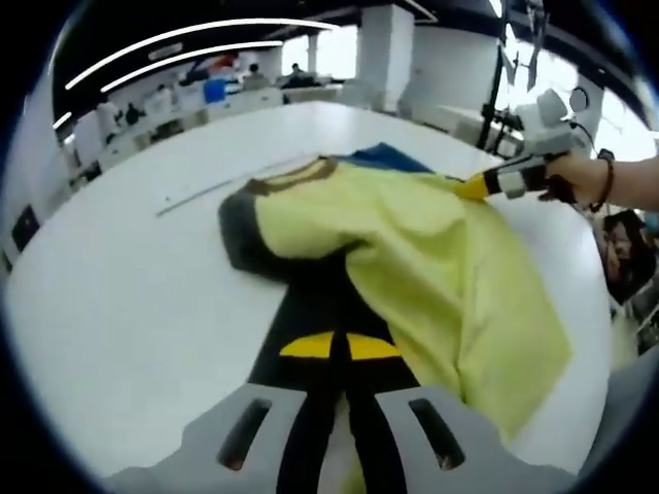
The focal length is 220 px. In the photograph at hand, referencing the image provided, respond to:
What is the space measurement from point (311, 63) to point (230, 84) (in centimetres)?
213.9

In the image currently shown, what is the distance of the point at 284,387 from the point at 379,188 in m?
0.22

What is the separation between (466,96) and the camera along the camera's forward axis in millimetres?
2933

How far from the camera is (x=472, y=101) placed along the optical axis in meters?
2.93

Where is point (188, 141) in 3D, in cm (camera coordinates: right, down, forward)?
(-43.0, -29.0, 47.5)

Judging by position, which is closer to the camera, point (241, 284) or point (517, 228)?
point (241, 284)

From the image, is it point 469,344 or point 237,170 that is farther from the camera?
point 237,170

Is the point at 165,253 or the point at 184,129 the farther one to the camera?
the point at 184,129

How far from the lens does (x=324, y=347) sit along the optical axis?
0.09m

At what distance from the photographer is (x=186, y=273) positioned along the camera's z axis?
157mm

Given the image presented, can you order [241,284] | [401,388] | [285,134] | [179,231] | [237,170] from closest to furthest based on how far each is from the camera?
[401,388] → [241,284] → [179,231] → [237,170] → [285,134]

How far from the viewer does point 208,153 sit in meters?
0.37

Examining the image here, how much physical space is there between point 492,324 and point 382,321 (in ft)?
0.28

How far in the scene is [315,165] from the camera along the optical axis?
0.30 metres

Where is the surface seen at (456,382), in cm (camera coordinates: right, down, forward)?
(7.2, 8.5, 9.7)

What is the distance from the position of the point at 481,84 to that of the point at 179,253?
474.8 centimetres

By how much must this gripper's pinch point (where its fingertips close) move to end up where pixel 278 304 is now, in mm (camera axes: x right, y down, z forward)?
(-39, -7, 21)

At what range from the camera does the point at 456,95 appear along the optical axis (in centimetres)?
306.3

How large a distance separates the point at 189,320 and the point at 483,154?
679mm

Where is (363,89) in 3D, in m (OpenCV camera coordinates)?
(0.297, -1.735, 2.037)

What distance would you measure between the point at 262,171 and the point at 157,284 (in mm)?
215

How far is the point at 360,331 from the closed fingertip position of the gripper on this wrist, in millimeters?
17

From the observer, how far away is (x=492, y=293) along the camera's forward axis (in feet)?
0.45

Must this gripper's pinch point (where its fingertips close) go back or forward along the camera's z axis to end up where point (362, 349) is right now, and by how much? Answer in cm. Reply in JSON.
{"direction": "back", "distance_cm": 3.2}

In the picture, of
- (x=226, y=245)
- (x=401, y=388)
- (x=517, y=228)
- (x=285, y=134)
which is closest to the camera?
(x=401, y=388)

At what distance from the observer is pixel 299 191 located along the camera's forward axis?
0.770 ft

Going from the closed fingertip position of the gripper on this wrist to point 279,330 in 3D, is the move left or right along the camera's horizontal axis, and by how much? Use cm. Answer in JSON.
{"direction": "left", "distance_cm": 3.3}
